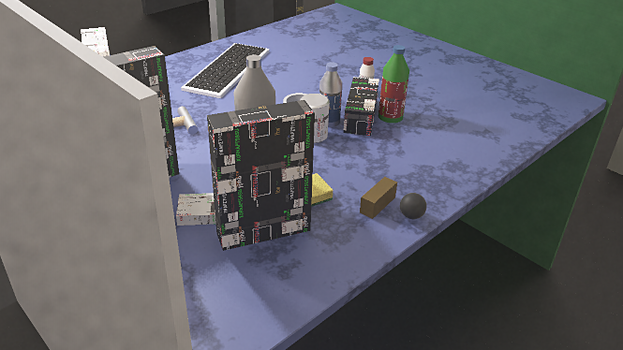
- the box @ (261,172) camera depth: 106 cm.
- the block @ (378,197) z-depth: 122 cm.
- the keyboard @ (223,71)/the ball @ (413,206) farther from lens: The keyboard.
